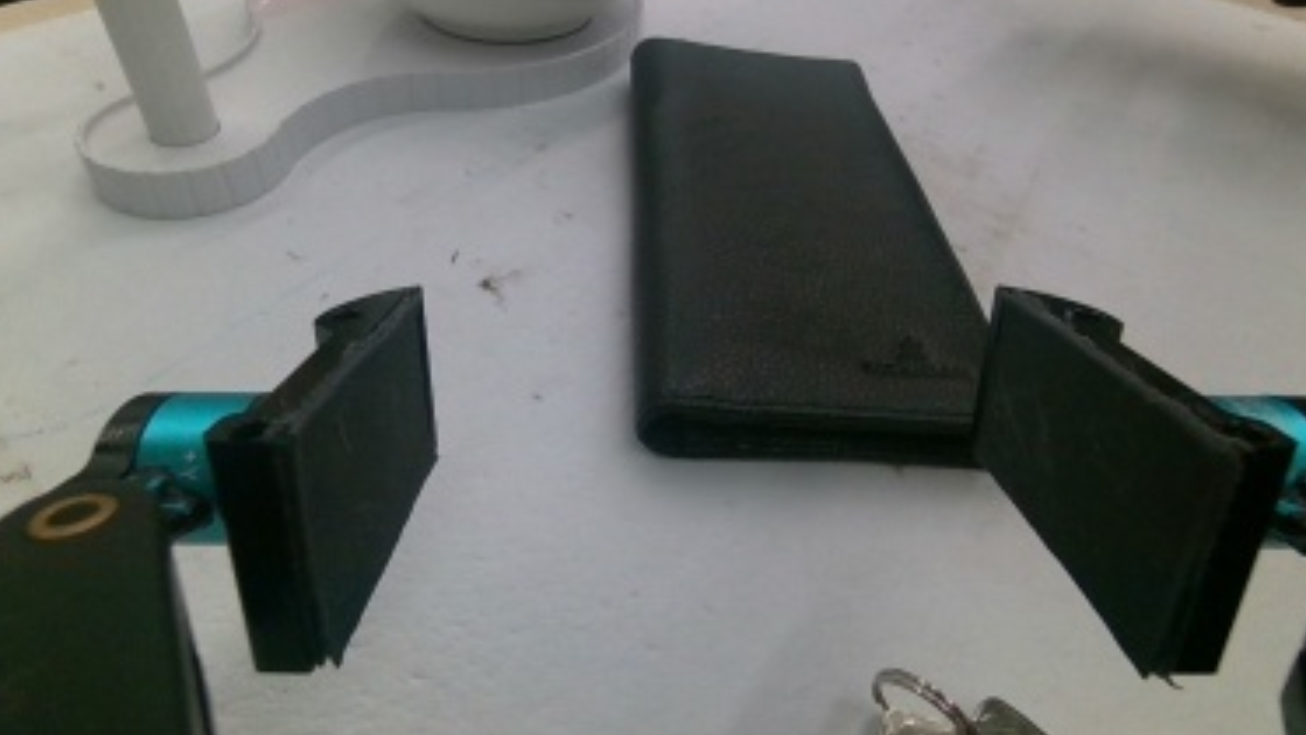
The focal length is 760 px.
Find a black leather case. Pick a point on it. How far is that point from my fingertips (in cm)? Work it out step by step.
Where the fingertips would meet: pixel (702, 376), depth ≈ 11.4 cm
Black leather case: pixel (810, 316), depth ≈ 19.4 cm
Forward = object depth - fingertip depth = 19.4 - 11.4 = 8.0 cm
Right of the fingertips ≈ 3.4 cm
Down from the fingertips ≈ -1.0 cm
Distance = sqrt(forward^2 + right^2 + down^2) = sqrt(8.0^2 + 3.4^2 + (-1.0)^2) = 8.7 cm
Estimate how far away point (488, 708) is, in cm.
13.6
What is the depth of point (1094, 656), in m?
0.154
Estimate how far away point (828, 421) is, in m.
0.172
